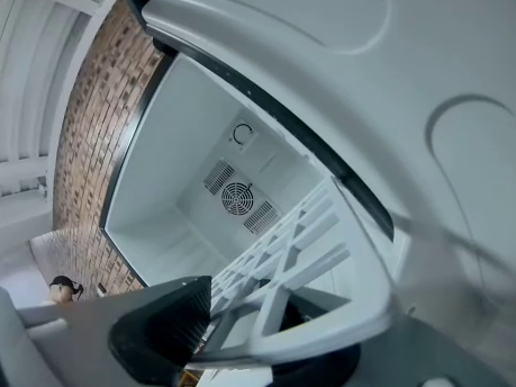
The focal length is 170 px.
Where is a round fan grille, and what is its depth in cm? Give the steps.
Position in the image: (237, 197)
Edge pixels: (237, 182), (237, 215)
Span in the image = 215 - 182 = 33 px
Physical span: about 8.1 cm
Depth = focal length * physical span / span in the image = 170 * 8.1 / 33 = 41.7 cm
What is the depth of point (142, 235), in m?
0.36
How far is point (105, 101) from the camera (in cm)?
68.2
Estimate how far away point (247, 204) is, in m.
0.40
